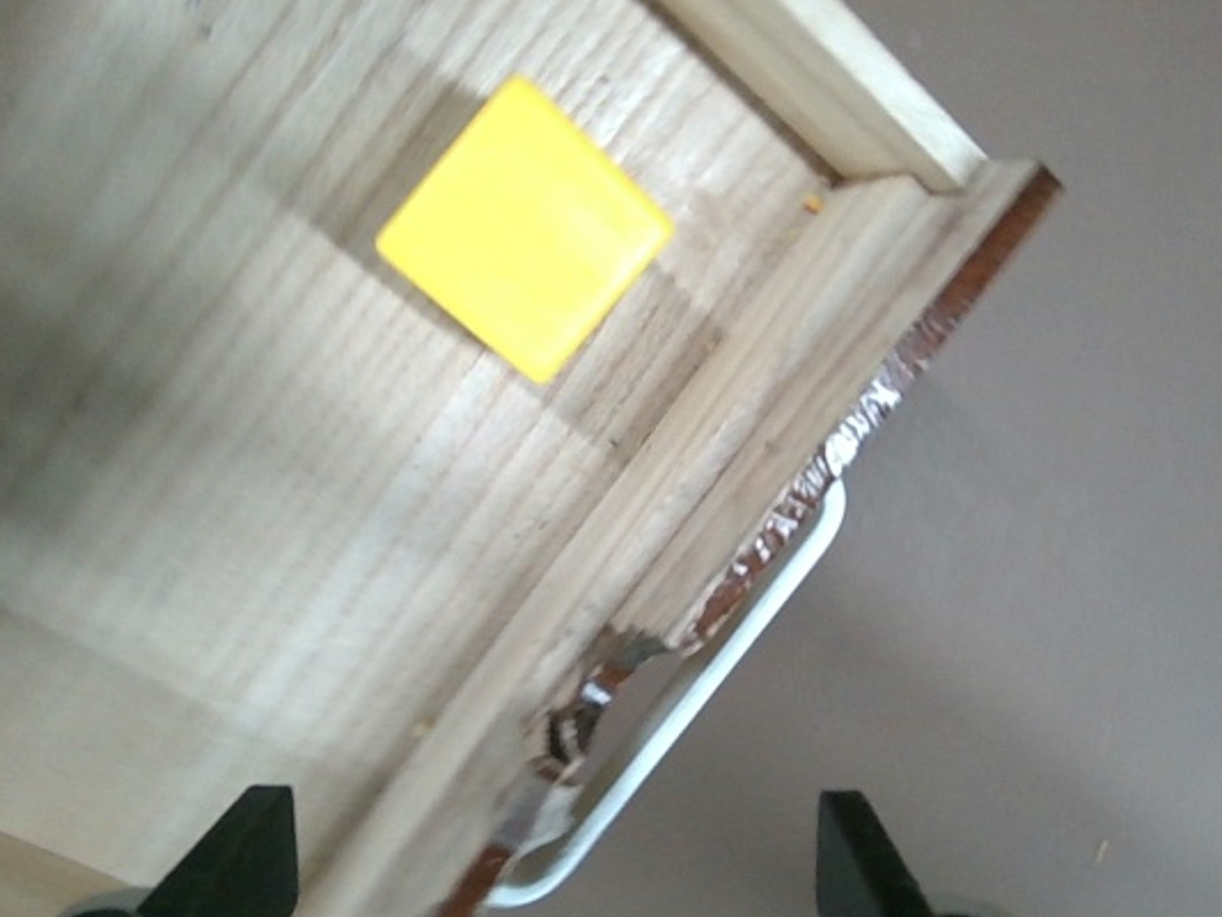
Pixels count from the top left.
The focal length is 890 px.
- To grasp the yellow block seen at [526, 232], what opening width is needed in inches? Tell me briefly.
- 2.2 in wide.
